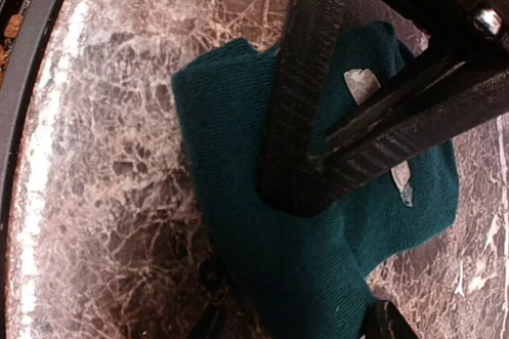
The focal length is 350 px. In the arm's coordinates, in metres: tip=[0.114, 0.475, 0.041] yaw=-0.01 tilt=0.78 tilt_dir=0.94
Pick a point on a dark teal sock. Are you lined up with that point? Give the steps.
Dark teal sock: pixel (300, 269)
Spot straight below the gripper: (286, 310)
Offset right in the image ~ 0.003 m
Offset up in the image ~ 0.011 m
Image right, in the arm's axes = (cos(yaw), sin(yaw)) = (cos(-0.01), sin(-0.01)) = (1.000, -0.010)
Image up, in the arm's axes = (-sin(yaw), cos(yaw)) = (0.010, 1.000)
Move = offset right * image right + offset up * image up = 0.003 * (1.000, -0.010) + 0.011 * (0.010, 1.000) = (0.003, 0.011) m
Target = tip + move = (0.114, 0.475) + (0.003, 0.011) = (0.117, 0.486) m
Distance to move = sqrt(0.003**2 + 0.011**2) = 0.011 m
Lined up (within 0.02 m)? 0.011 < 0.02, so yes
